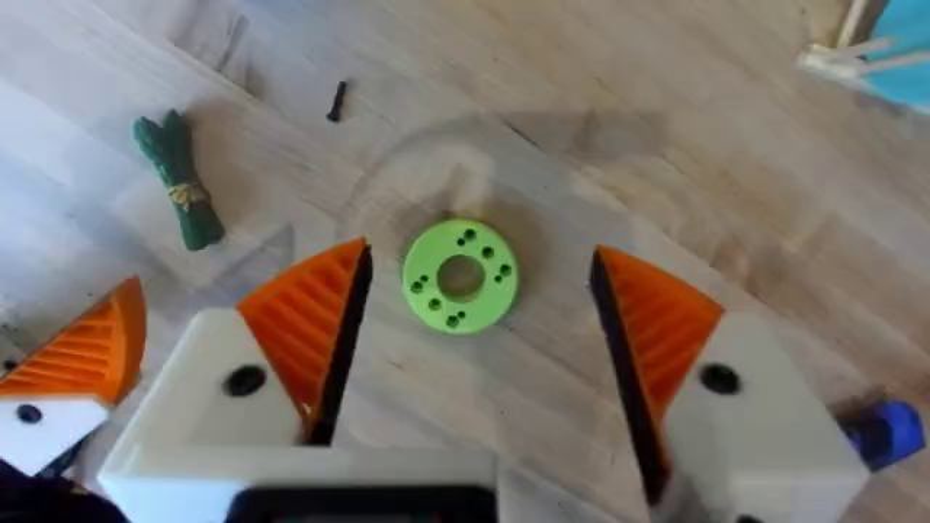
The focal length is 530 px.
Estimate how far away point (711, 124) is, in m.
0.408
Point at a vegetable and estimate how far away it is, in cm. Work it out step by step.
Position in the image: (179, 180)
Edges: (159, 124), (202, 249)
Size in pixels = sqrt((202 - 159)**2 + (249 - 124)**2) = 132 px
Physical size ~ 9.4 cm
Depth = focal length * physical size / size in pixels = 530 * 9.4 / 132 = 37.7 cm
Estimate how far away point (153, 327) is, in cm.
42.4
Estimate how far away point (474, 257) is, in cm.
41.1
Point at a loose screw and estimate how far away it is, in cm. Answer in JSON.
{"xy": [337, 99], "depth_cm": 39.7}
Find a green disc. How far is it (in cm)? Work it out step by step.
Position in the image: (461, 273)
Edges: (419, 236), (501, 317)
Size in pixels = sqrt((501 - 419)**2 + (317 - 236)**2) = 115 px
Physical size ~ 8.8 cm
Depth = focal length * physical size / size in pixels = 530 * 8.8 / 115 = 40.6 cm
